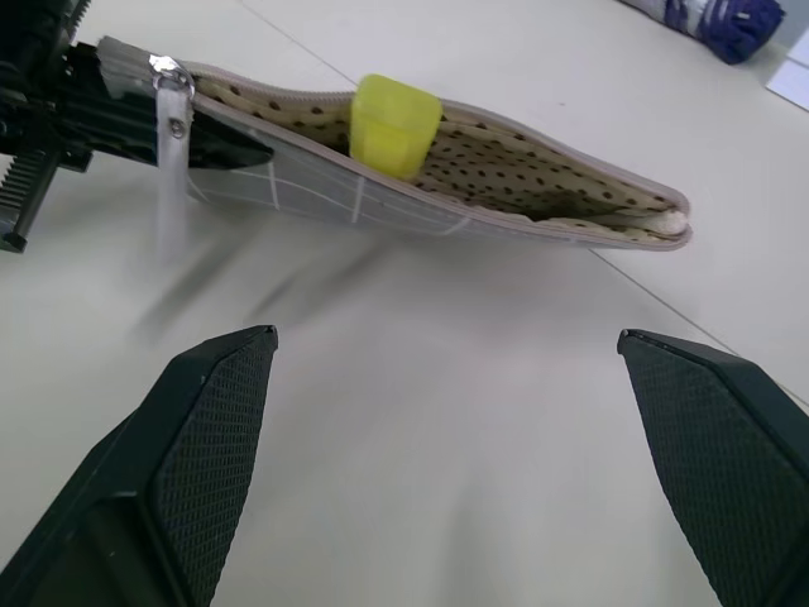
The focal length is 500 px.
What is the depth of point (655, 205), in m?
0.21
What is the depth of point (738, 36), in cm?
43.9
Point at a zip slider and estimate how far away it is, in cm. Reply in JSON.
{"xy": [172, 82], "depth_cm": 15.2}
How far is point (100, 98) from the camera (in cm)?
17.1
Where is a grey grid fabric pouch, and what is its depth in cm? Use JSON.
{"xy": [496, 180], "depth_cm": 21.3}
